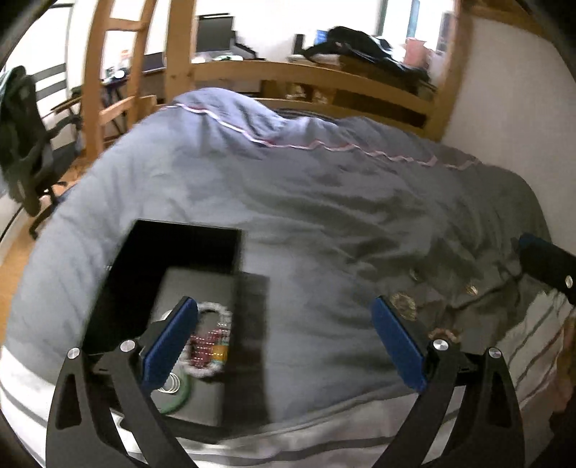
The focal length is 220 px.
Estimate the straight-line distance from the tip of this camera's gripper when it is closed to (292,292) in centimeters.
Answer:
10.3

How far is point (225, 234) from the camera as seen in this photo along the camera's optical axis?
199 millimetres

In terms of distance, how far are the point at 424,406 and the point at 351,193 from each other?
33.2cm

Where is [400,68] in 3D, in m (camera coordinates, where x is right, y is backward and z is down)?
(0.468, -0.615, -0.703)

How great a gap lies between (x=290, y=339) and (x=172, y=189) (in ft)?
0.80

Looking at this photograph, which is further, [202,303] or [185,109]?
[185,109]

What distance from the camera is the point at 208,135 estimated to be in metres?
0.36

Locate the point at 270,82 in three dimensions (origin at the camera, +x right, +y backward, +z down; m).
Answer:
(-0.120, -1.365, -1.174)

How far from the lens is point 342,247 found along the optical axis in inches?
10.95

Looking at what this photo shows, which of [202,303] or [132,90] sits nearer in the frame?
[202,303]

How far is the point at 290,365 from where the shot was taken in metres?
0.18

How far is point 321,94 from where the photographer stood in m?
0.89

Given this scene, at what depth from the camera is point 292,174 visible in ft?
1.20

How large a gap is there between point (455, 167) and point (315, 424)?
29.33 inches

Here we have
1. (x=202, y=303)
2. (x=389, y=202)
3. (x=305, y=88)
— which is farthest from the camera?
(x=305, y=88)

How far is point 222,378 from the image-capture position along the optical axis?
161mm

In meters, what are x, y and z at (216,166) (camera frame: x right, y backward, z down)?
(-0.112, -0.334, -0.119)

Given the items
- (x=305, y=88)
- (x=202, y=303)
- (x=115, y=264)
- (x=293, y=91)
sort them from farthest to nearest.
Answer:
(x=293, y=91) → (x=305, y=88) → (x=202, y=303) → (x=115, y=264)

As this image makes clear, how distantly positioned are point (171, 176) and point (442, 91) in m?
1.09

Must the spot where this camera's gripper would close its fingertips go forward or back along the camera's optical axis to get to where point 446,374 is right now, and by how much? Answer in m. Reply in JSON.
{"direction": "back", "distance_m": 0.082}

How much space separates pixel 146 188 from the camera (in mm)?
264

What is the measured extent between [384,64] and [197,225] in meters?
0.94

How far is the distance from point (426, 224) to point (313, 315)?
23.4 centimetres

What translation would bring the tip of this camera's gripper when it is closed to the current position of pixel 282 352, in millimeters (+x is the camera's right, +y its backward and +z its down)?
(-3, -54, 67)

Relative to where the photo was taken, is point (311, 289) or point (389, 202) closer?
point (311, 289)

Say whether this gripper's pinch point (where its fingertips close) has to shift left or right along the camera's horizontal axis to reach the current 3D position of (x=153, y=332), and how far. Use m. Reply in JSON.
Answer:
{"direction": "left", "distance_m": 0.054}

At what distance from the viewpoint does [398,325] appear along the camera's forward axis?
0.264ft
